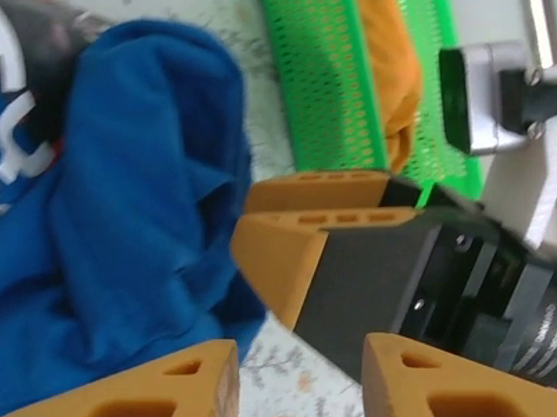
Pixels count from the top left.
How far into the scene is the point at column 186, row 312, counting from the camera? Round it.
0.18 m
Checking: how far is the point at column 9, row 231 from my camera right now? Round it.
0.18 m
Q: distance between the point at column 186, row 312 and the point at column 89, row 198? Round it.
0.05 m
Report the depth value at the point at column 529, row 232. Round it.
0.19 m
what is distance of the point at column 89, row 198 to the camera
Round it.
0.18 m
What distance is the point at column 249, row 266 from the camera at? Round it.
0.19 m
